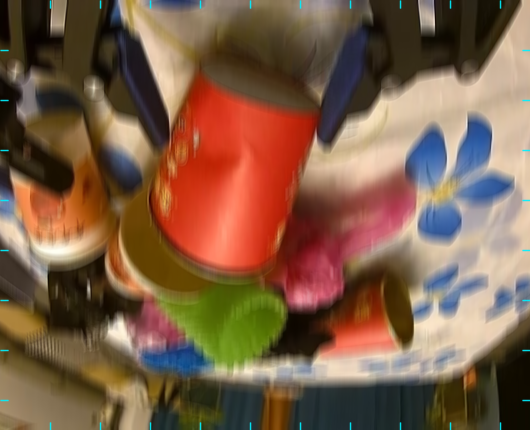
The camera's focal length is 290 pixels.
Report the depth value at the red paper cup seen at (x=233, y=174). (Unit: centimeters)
10.1 centimeters.

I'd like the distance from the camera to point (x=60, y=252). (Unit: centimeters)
14.2 centimeters.

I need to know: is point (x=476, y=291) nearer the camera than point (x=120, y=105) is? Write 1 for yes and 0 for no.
0

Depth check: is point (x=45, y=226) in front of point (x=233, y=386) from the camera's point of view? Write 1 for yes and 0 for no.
1

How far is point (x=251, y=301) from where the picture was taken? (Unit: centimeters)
14.0 centimeters.

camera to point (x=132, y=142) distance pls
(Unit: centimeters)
15.7 centimeters.

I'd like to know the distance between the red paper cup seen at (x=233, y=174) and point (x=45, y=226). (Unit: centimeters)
12.0 centimeters.

